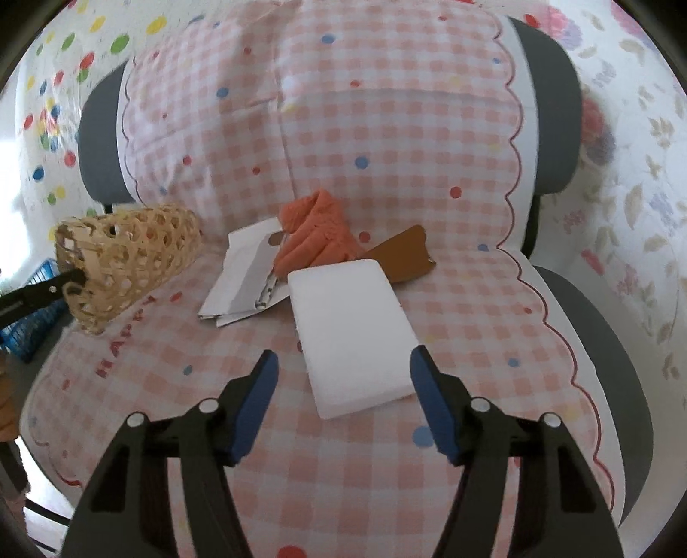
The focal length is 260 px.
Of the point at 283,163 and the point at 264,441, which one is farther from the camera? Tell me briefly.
The point at 283,163 is deeper.
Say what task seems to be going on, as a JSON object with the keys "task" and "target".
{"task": "picking up or placing an object", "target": "white rectangular object"}
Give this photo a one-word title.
Reaching
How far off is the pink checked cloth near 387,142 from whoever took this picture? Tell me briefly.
I'd estimate 25.6 cm.
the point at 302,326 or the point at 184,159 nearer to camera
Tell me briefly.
The nearer one is the point at 302,326.
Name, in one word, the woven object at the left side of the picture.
Basket
